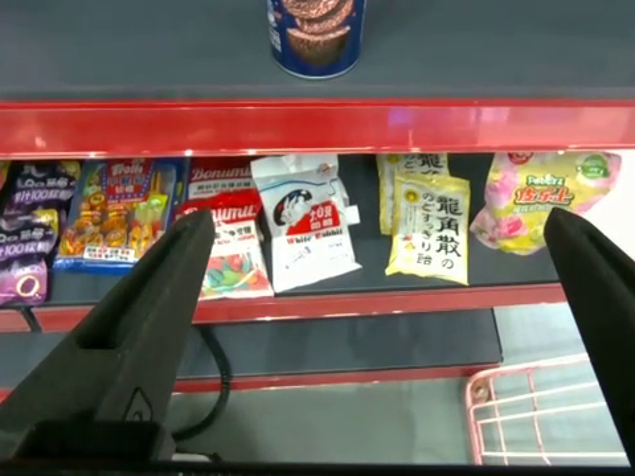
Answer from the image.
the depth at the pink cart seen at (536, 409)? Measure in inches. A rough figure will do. 40 in
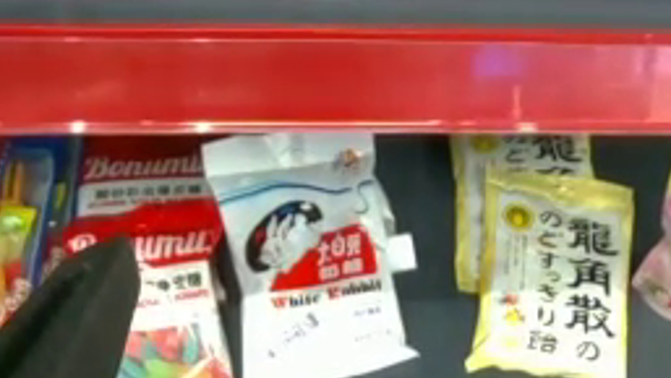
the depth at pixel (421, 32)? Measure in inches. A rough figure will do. 13 in
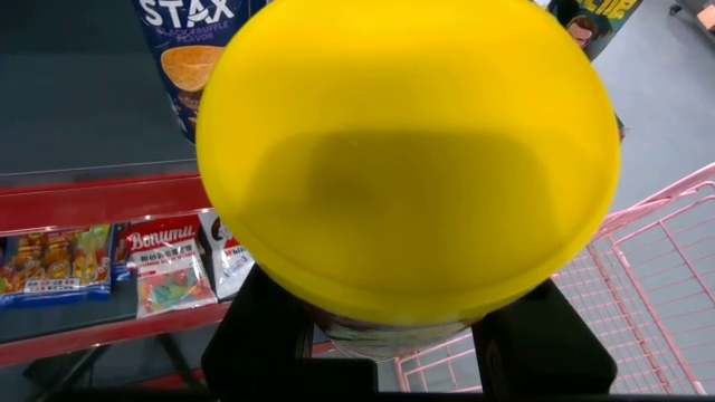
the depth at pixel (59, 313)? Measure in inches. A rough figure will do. 24 in
